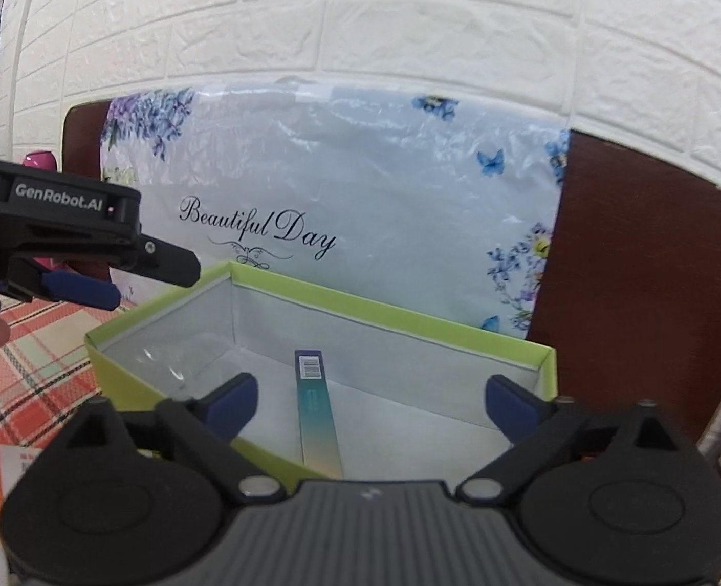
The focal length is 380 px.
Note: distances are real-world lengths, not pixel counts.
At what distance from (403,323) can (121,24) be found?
0.507 m

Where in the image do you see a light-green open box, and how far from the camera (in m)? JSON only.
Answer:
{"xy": [385, 311], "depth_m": 0.279}

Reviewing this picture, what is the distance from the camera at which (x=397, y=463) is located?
256 millimetres

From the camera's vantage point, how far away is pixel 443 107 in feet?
0.756

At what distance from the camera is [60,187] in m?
0.094

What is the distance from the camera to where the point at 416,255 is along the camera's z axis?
269mm

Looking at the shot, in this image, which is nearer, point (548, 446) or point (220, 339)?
point (548, 446)

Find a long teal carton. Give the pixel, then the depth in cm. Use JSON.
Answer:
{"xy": [318, 414], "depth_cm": 24.5}

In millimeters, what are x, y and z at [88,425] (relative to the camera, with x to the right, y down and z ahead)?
(-64, 31, 69)

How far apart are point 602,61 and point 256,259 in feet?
1.060

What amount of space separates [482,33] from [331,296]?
232 millimetres

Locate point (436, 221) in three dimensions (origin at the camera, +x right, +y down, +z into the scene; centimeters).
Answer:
(5.2, -4.9, 25.6)

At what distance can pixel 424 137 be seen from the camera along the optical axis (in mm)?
240

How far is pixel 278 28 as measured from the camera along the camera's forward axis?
0.270 metres

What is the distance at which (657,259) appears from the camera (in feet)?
0.667

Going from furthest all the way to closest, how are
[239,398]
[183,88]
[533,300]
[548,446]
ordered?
[183,88]
[533,300]
[239,398]
[548,446]

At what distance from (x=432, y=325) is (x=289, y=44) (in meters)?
0.261

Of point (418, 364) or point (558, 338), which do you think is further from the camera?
point (418, 364)

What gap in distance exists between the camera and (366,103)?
246 mm
